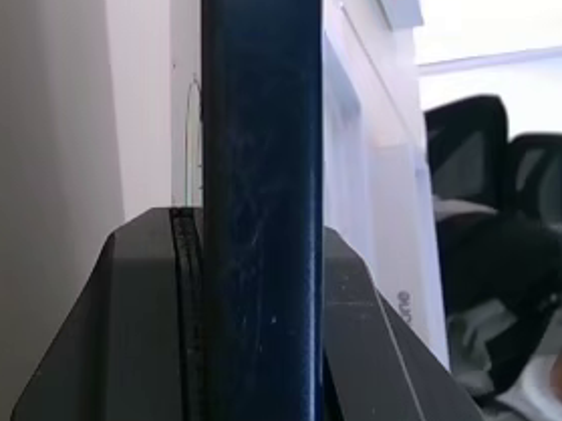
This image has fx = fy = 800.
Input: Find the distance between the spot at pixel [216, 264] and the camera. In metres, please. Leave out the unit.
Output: 0.061
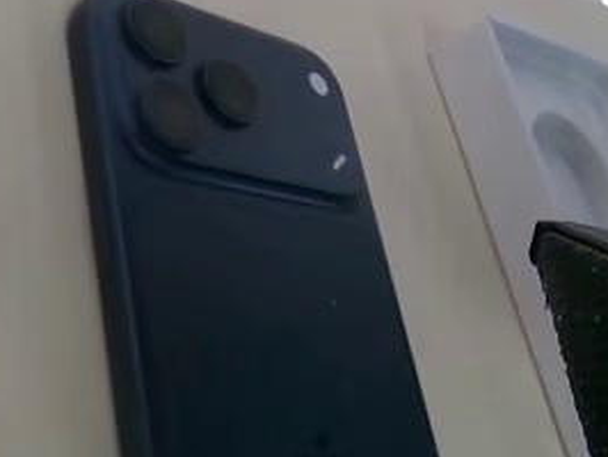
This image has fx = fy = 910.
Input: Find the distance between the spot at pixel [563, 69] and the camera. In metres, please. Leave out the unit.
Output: 0.332
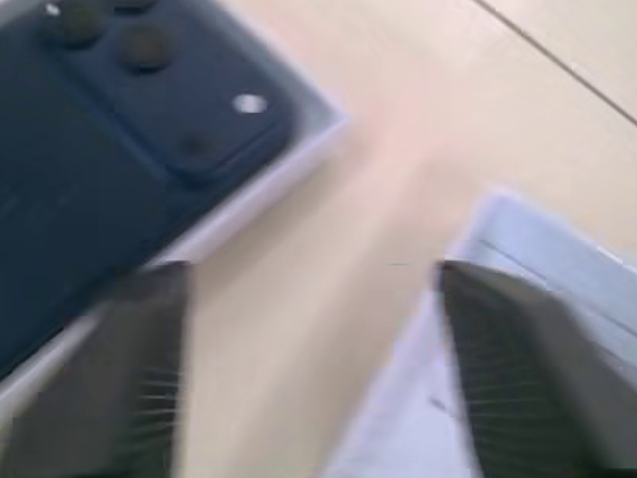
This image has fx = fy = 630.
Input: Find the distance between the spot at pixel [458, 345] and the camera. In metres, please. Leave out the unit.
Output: 0.096
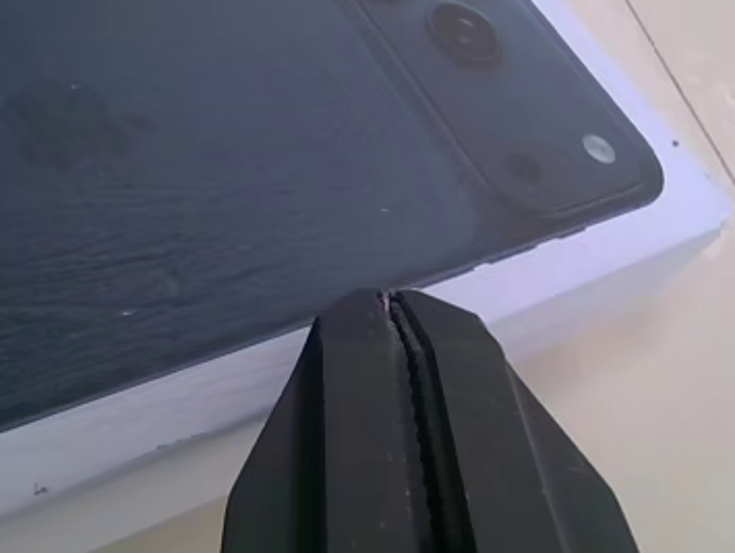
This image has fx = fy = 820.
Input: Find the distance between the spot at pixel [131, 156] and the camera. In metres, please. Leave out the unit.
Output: 0.106
